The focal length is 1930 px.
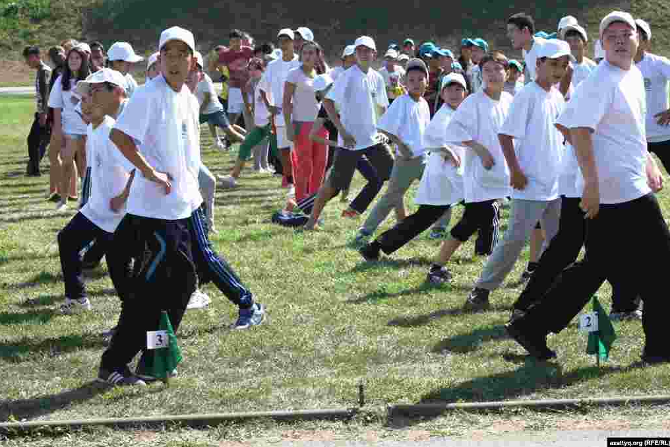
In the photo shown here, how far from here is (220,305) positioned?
565 inches

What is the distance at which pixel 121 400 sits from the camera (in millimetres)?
10382

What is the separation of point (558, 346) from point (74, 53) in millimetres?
10444

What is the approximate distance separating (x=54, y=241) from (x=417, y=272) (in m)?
4.71

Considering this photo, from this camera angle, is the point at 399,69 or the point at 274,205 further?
the point at 399,69

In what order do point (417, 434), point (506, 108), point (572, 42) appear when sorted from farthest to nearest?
point (572, 42) → point (506, 108) → point (417, 434)

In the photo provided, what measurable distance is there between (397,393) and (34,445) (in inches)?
79.2

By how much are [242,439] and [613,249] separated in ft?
8.44

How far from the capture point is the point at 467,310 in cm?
1367

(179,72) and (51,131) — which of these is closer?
(179,72)

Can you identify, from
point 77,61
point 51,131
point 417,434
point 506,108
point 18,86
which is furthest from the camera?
point 18,86

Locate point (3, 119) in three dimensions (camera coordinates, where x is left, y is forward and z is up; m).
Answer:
(8.45, 49.32, 2.64)

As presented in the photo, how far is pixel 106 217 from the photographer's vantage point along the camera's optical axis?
44.8 ft

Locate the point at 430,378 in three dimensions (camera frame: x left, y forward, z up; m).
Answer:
(-0.53, 10.75, -0.86)

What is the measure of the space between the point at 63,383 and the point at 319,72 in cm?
1362

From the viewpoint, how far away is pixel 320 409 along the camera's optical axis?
9.81m

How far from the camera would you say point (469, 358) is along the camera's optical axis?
1148 cm

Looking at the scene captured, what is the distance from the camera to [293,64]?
25.3 m

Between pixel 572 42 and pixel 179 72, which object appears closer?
pixel 179 72

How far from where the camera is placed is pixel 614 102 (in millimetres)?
10424

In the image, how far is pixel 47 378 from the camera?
1137 centimetres

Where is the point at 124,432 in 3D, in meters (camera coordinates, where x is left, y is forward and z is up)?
(1.04, 9.51, -1.02)

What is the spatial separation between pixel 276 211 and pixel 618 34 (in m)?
11.9
